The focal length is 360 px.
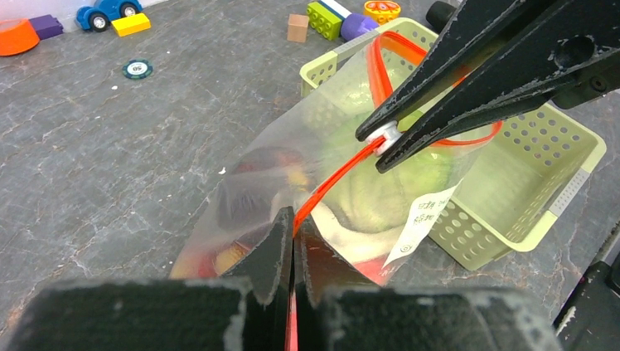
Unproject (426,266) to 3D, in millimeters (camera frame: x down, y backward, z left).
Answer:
(96, -382, -122)

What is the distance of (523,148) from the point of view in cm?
46.9

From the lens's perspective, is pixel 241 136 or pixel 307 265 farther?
pixel 241 136

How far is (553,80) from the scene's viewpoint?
11.1 centimetres

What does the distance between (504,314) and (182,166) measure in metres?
0.416

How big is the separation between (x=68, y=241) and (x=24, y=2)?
37.9 centimetres

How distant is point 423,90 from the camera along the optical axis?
0.431ft

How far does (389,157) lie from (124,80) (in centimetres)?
45.3

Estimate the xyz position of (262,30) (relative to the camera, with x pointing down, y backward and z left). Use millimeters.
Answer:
(-237, -579, 78)

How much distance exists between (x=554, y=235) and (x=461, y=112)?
0.390m

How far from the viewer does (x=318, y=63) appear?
0.420 m

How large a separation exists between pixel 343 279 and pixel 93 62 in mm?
547

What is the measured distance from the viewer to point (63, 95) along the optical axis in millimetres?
450

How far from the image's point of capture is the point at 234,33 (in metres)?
0.565

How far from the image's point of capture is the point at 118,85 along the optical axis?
0.472 meters

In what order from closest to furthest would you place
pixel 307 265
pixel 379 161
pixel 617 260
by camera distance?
pixel 307 265 < pixel 379 161 < pixel 617 260

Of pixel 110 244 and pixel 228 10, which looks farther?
pixel 228 10

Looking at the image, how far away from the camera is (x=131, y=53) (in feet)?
1.675

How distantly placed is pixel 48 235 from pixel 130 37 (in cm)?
32.5

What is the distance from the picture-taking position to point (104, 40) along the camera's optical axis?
0.520 m

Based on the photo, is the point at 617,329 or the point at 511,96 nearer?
the point at 511,96

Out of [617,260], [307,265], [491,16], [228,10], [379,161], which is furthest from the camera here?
[228,10]

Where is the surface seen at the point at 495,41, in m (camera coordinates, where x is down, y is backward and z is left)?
(-0.043, -0.116, -0.059)
